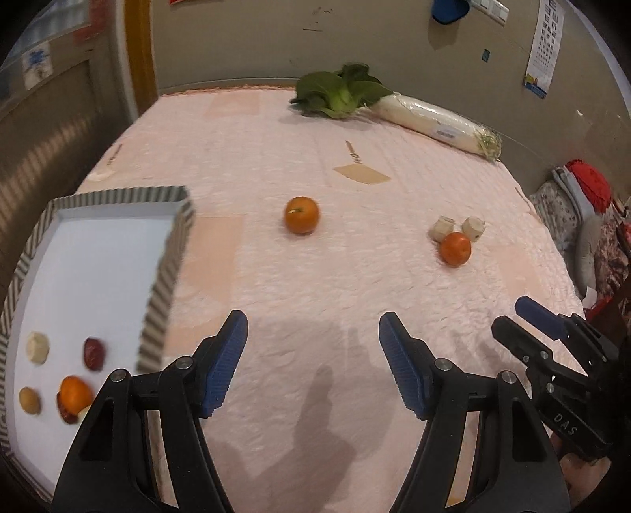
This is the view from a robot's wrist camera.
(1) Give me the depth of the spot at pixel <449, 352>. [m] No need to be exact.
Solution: 0.18 m.
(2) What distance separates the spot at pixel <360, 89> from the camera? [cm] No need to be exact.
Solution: 34 cm.
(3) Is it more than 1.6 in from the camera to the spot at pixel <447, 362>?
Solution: Yes.
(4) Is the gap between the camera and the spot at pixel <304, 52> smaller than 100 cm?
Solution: Yes.
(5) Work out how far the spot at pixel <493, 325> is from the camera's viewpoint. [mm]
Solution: 133 mm.
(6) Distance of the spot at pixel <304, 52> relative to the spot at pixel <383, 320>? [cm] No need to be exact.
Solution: 71 cm.
